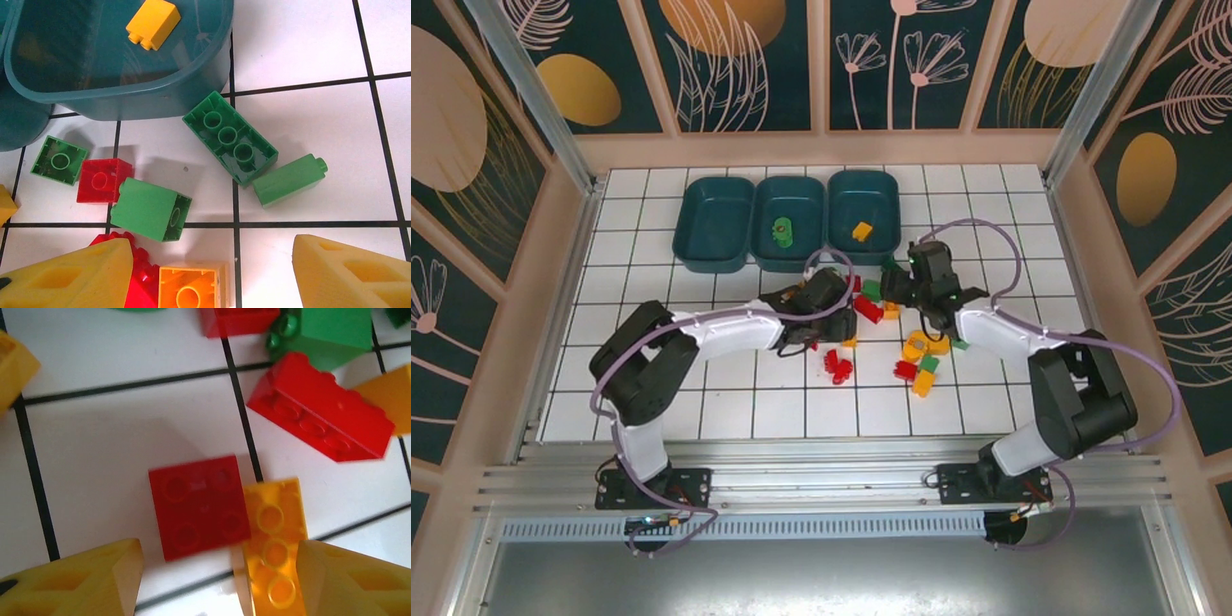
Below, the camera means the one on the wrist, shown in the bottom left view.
**Question:** gripper has to go right for the orange strip at 275,545?
**Answer:** yep

**Question:** tcp to the orange strip at 275,545 along the approach axis, how far
**Answer:** about 1.9 cm

**Question:** In the direction the gripper is pointing, how far off is the red square at 201,506?
**Answer:** about 0.5 cm

**Question:** What 3D move, in the hand's own frame, puts the fingertips on the green block at 332,324?
**Answer:** right: 5.2 cm, up: 7.2 cm, forward: 6.7 cm

**Question:** What horizontal-and-vertical displacement aligns the gripper with the red square at 201,506?
**Answer:** left: 0.6 cm, up: 1.6 cm

